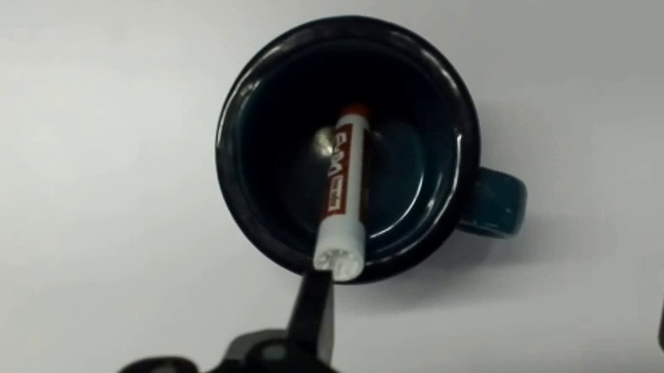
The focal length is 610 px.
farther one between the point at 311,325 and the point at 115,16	point at 115,16
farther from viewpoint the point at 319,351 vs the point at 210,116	point at 210,116
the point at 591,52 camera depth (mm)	324
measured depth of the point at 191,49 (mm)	331
